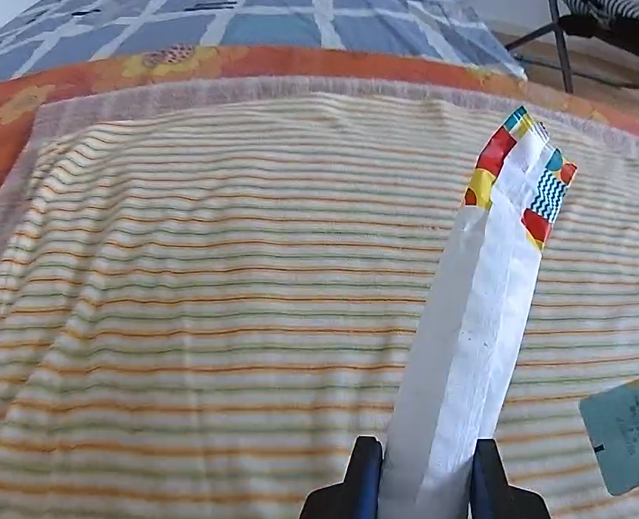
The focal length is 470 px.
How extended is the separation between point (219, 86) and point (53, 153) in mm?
139

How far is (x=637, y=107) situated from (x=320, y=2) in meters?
1.267

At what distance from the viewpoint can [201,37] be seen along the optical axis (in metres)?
0.553

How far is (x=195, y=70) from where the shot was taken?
0.413 m

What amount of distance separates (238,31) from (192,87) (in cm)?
26.7

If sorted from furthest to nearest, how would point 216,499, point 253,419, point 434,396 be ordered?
point 253,419
point 216,499
point 434,396

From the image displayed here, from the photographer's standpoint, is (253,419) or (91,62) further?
(91,62)

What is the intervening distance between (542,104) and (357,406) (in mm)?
410

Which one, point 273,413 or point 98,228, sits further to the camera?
point 98,228

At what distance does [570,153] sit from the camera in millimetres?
341

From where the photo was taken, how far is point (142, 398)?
0.597 feet

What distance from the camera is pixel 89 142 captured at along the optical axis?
0.983ft

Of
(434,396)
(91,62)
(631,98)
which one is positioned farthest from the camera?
(631,98)

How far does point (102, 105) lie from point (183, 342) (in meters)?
0.240

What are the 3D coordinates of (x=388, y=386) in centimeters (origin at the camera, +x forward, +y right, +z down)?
(19.1, 2.9, 5.4)

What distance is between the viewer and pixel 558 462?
168 mm

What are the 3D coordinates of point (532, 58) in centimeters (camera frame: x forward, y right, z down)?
(137.4, 67.8, -72.0)

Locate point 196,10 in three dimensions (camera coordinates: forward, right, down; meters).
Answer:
(0.645, -0.211, -0.395)

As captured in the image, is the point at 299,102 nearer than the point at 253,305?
No

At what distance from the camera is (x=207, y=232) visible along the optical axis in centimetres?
24.7

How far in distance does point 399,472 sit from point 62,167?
0.952 ft

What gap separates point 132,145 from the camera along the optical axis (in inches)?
11.73

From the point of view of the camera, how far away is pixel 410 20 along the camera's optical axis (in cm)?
63.0
